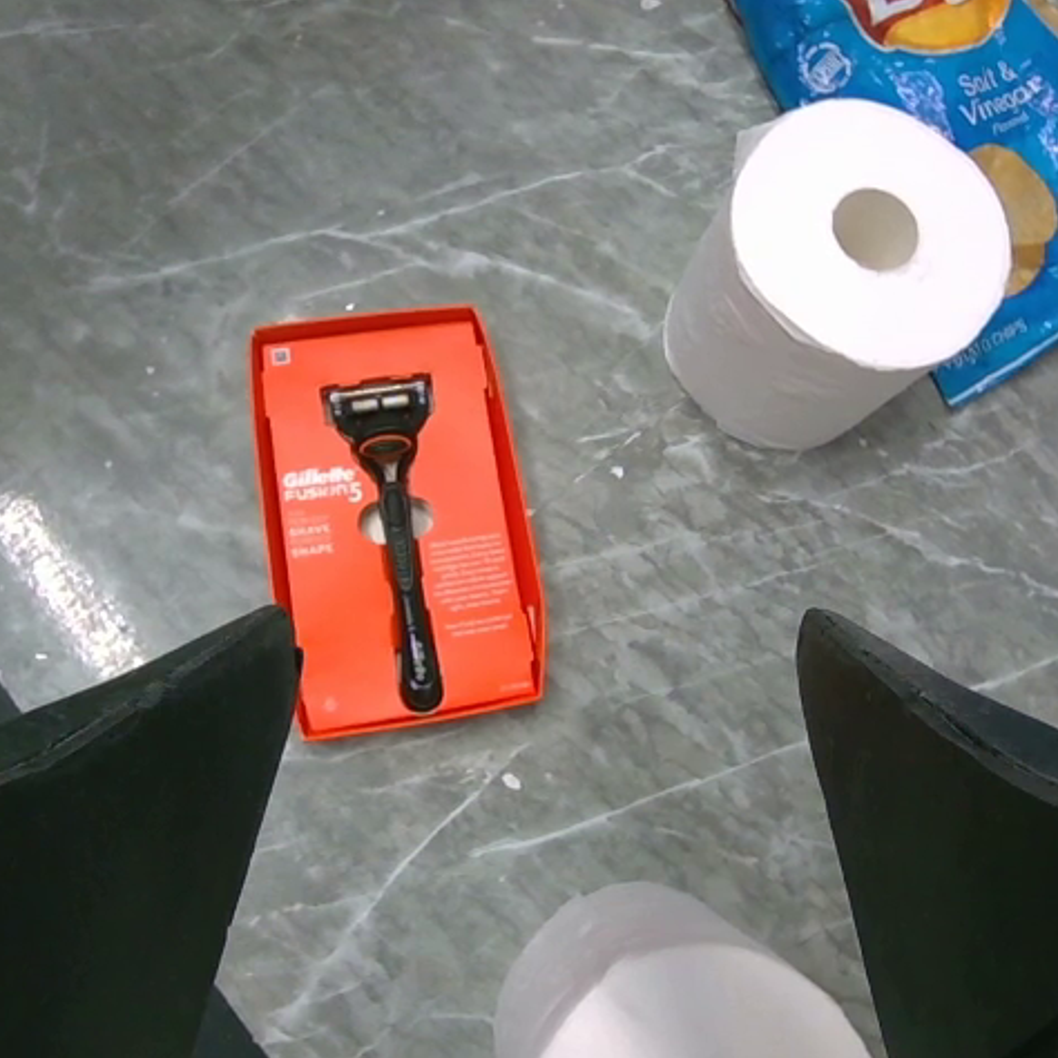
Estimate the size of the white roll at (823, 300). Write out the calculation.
Physical size ≈ 14.5 cm
Edges: (730, 434), (939, 136)
Apparent size = √((939 − 730)² + (434 − 136)²) = 364 px
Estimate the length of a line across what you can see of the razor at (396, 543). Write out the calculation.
Physical size ≈ 13.9 cm
Edges: (376, 383), (418, 713)
Apparent size = √((418 − 376)² + (713 − 383)²) = 333 px
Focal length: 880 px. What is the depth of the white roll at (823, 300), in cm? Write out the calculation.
Depth = focal length × physical size / apparent size = 880 × 14.5 / 364 = 35.1 cm
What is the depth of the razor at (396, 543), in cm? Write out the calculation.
Depth = focal length × physical size / apparent size = 880 × 13.9 / 333 = 36.7 cm
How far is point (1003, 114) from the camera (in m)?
0.43
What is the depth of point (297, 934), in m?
0.34
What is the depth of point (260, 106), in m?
0.41
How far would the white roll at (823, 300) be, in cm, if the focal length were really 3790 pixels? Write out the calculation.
Depth = focal length × physical size / apparent size = 3790 × 14.5 / 364 = 151.0 cm
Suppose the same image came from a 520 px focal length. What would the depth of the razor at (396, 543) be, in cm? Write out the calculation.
Depth = focal length × physical size / apparent size = 520 × 13.9 / 333 = 21.7 cm
